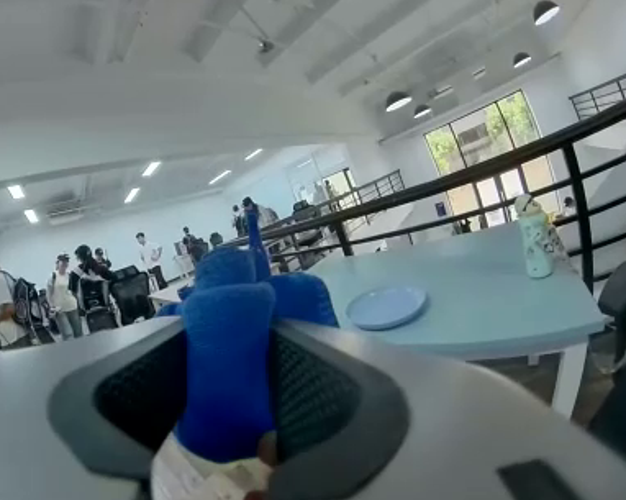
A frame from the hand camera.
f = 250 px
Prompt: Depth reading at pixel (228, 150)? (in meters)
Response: 3.06 m.

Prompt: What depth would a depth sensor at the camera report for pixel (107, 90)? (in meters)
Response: 1.58 m.

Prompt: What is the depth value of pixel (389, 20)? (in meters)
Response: 3.51 m.

